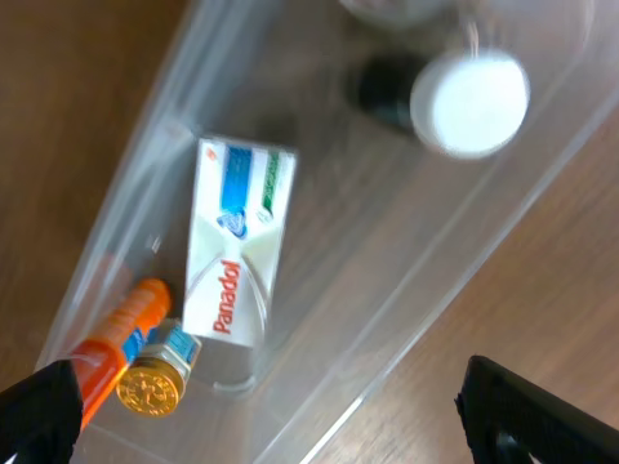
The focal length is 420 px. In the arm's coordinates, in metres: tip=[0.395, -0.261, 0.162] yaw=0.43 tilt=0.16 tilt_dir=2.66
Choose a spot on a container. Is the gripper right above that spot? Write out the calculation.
Container: at (412, 212)
Where the gripper would land: (301, 199)
Offset right in the image ~ 0.067 m
Offset up in the image ~ -0.005 m
Image right, in the arm's axes = (cos(yaw), sin(yaw)) = (cos(0.43), sin(0.43)) = (0.909, 0.417)
Image up, in the arm's axes = (-sin(yaw), cos(yaw)) = (-0.417, 0.909)
Move = offset right * image right + offset up * image up = 0.067 * (0.909, 0.417) + (-0.005) * (-0.417, 0.909) = (0.063, 0.023) m
Target = tip + move = (0.395, -0.261) + (0.063, 0.023) = (0.458, -0.238) m
Length of the move = sqrt(0.063**2 + 0.023**2) = 0.067 m
Lined up (within 0.02 m)? 0.067 >= 0.02, so no
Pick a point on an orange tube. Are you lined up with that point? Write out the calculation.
Orange tube: at (102, 355)
Where the gripper would land: (301, 199)
Offset right in the image ~ -0.089 m
Offset up in the image ~ -0.058 m
Image right, in the arm's axes = (cos(yaw), sin(yaw)) = (cos(0.43), sin(0.43)) = (0.909, 0.417)
Image up, in the arm's axes = (-sin(yaw), cos(yaw)) = (-0.417, 0.909)
Move = offset right * image right + offset up * image up = -0.089 * (0.909, 0.417) + (-0.058) * (-0.417, 0.909) = (-0.057, -0.090) m
Target = tip + move = (0.395, -0.261) + (-0.057, -0.090) = (0.338, -0.351) m
Length of the move = sqrt((-0.057)**2 + (-0.090)**2) = 0.107 m
Lined up (within 0.02 m)? 0.107 >= 0.02, so no
